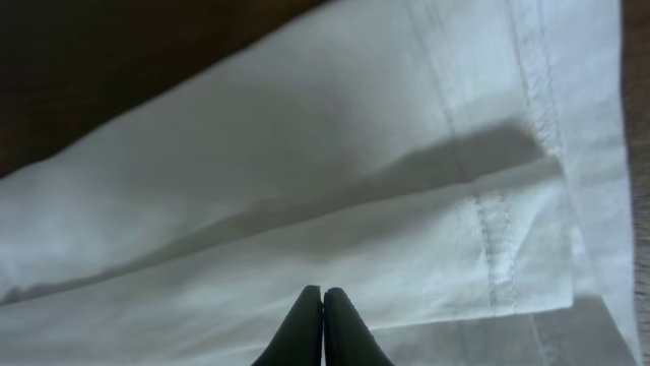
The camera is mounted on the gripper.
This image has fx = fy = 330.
The range from the camera to the spot at pixel (321, 281) is 13.7 centimeters.
The range from the camera to the spot at pixel (385, 168) is 11.9 centimeters.
The range from the camera to the spot at pixel (107, 71) is 14.1 centimeters.
